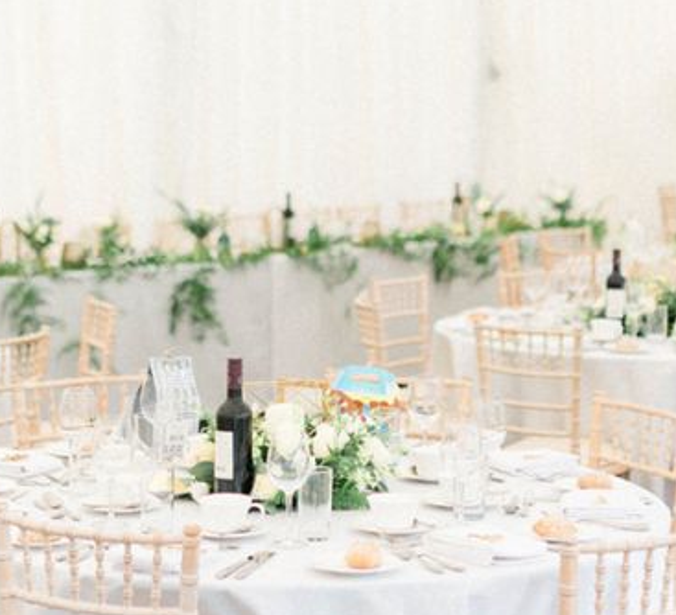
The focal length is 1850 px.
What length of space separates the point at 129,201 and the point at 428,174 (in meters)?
2.85

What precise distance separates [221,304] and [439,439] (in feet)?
15.1

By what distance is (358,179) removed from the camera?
14.1 m

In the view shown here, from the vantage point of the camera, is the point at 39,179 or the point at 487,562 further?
the point at 39,179

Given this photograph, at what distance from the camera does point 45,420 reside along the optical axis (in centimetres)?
655

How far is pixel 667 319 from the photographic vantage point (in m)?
7.19

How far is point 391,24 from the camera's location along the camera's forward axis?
14134 millimetres

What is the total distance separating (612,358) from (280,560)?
10.7ft

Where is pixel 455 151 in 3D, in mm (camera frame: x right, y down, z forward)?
(928, -1222, 14743)

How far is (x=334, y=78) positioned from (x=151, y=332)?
5.14 m

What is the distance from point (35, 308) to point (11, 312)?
13 cm

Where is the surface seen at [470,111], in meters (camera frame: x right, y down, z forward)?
(1.05, -1.55, 14.83)

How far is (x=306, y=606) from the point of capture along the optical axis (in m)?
3.56

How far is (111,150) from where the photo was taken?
41.2ft

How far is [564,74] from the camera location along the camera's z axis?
1528cm

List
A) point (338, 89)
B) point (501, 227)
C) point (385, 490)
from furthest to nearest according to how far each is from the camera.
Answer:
point (338, 89) → point (501, 227) → point (385, 490)

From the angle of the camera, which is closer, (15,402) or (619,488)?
(619,488)

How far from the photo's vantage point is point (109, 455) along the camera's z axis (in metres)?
4.58

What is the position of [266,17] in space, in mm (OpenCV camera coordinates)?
(-512, -2055, 13320)

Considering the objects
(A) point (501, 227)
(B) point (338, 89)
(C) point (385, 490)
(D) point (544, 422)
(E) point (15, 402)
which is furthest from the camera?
(B) point (338, 89)

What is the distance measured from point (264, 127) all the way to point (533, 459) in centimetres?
889

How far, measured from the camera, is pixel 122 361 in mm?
9061

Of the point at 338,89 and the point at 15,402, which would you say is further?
the point at 338,89
